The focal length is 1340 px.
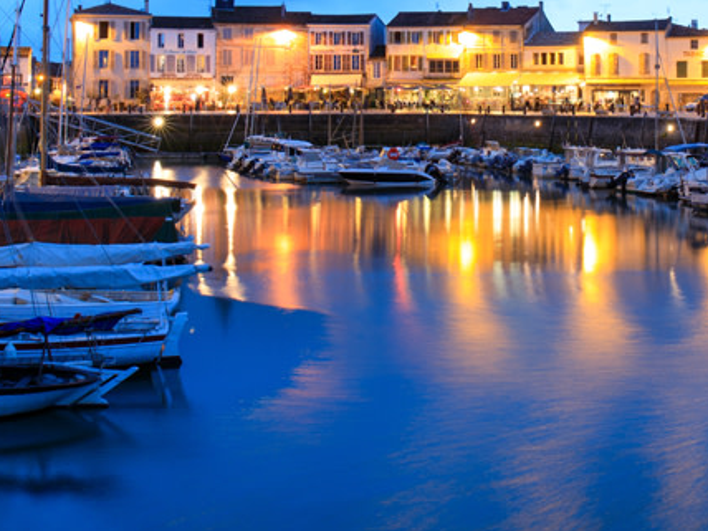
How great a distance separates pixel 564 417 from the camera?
66.4ft

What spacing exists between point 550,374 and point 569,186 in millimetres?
45384

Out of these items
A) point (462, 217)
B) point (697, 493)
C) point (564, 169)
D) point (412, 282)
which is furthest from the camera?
point (564, 169)

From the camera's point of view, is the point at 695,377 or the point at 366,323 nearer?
the point at 695,377

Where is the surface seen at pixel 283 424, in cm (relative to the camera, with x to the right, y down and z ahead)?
(-102, 236, 2018)

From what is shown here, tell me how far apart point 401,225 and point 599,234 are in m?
7.58

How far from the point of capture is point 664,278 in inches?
1384

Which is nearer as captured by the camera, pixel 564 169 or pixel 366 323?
pixel 366 323

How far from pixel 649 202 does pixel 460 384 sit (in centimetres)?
3774

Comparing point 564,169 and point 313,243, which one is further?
point 564,169

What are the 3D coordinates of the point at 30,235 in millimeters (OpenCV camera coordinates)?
(-7027, -670, 29953)

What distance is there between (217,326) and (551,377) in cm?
817

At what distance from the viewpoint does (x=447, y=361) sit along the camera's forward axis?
24.7 metres

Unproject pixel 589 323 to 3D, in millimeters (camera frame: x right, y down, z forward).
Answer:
(5096, 1250, 28527)

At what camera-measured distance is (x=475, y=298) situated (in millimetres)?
32299

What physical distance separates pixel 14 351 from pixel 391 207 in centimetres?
3750

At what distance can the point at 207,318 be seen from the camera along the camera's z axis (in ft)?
96.0

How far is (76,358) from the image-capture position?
21.3 m

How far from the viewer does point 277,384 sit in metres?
22.8

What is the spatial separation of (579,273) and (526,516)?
21.2 meters

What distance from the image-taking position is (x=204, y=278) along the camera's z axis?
3544 centimetres

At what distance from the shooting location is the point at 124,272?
23440 mm

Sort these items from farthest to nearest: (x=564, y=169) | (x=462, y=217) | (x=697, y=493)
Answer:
(x=564, y=169), (x=462, y=217), (x=697, y=493)
